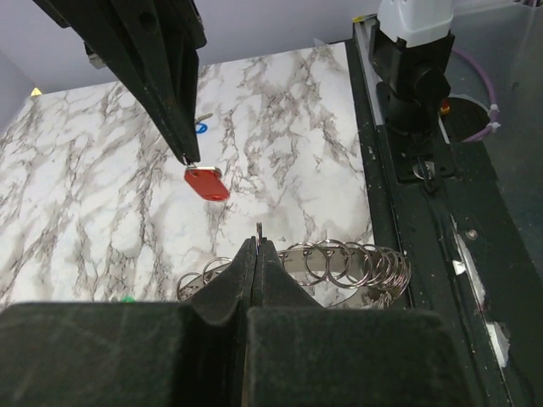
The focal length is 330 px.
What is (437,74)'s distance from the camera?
13.88 inches

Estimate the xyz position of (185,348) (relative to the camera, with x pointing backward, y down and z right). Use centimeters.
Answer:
(-4.0, 1.7, -1.1)

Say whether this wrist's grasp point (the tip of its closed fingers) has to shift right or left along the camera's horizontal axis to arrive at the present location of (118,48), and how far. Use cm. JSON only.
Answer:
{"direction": "left", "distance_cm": 7.3}

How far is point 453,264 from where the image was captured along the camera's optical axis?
354 millimetres

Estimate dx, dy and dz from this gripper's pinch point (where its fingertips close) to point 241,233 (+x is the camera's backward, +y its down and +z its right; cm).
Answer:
(-28.0, 1.5, -3.5)

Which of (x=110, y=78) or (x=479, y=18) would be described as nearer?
(x=479, y=18)

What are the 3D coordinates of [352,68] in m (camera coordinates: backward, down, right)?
(-0.576, -0.243, 0.137)

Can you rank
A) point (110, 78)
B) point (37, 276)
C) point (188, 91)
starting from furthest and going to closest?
point (110, 78) → point (37, 276) → point (188, 91)

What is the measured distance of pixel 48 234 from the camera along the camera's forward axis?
19.60 inches

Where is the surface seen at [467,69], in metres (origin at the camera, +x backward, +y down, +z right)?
(-0.513, -0.216, 0.302)

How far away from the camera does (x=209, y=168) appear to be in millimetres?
219

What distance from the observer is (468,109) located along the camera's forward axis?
471 mm

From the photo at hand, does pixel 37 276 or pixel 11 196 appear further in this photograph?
pixel 11 196

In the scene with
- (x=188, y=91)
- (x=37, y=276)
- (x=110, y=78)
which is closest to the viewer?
(x=188, y=91)

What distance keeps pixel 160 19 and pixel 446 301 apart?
34.7 cm

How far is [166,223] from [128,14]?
33.3 centimetres

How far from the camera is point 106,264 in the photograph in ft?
1.460

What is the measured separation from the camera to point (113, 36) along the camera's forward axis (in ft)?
0.540

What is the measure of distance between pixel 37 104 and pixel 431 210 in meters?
0.819

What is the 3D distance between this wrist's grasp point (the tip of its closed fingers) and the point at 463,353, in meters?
0.267

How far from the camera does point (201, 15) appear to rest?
640 millimetres

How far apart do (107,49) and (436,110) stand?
1.236 ft

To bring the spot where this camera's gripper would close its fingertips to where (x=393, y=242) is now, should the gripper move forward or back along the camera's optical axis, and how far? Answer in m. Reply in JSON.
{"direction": "forward", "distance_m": 0.235}

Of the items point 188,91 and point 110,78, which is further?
point 110,78

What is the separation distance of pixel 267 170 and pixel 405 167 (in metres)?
0.187

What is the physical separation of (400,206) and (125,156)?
445 millimetres

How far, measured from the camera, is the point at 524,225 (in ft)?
1.176
